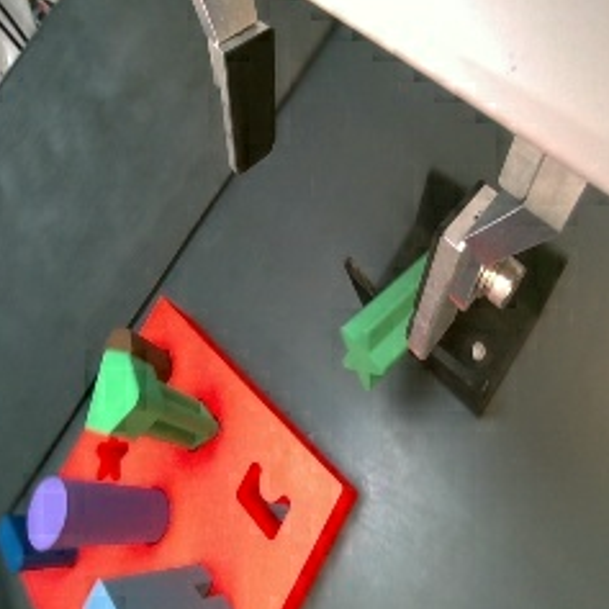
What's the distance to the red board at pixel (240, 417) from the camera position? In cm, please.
about 33.1 cm
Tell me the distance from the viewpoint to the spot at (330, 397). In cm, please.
about 36.1 cm
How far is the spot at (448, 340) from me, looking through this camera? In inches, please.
about 13.1 in
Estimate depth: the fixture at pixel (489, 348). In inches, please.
about 12.6 in
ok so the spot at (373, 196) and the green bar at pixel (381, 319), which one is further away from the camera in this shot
the spot at (373, 196)
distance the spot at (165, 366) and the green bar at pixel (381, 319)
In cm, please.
about 20.9 cm
